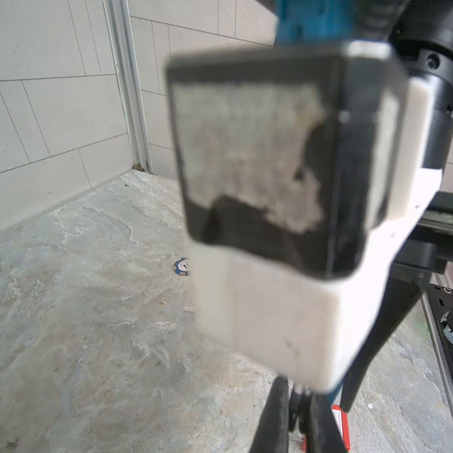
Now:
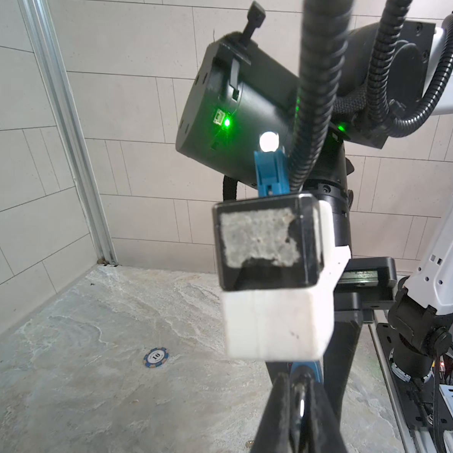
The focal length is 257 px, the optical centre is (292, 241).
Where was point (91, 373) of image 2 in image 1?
[120, 267]
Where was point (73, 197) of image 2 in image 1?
[114, 86]
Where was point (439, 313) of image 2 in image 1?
out of view
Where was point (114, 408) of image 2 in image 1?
[141, 304]
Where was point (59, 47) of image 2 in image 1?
out of view
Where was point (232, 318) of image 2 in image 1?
moved
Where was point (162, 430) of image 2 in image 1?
[189, 336]
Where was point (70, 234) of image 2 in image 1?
[109, 128]
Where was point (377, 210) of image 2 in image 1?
[449, 160]
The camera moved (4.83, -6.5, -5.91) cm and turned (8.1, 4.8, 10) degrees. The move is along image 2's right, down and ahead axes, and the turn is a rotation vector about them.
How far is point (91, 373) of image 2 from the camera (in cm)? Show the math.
Match in image 1: (120, 267)
Lens distortion: small, but non-square pixels can throw off triangulation
Depth ~ 43.5 cm
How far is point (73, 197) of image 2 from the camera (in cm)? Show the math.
Match in image 1: (114, 86)
Lens distortion: small, but non-square pixels can throw off triangulation
Depth ~ 65.2 cm
